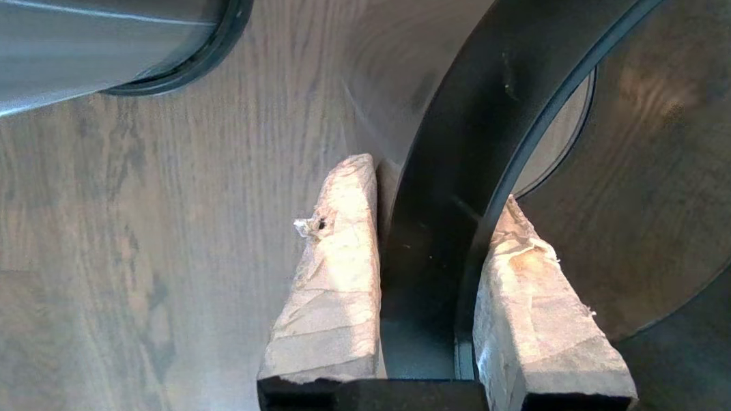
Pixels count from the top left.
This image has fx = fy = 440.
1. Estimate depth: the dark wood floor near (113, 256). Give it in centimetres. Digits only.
49.9
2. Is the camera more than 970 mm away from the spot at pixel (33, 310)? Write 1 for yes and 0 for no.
0
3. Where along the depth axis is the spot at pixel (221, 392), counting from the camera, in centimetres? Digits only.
58.3
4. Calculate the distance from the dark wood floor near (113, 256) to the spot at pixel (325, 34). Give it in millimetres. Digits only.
336
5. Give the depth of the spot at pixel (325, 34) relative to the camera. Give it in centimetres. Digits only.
44.1
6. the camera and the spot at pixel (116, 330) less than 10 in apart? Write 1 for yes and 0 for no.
0
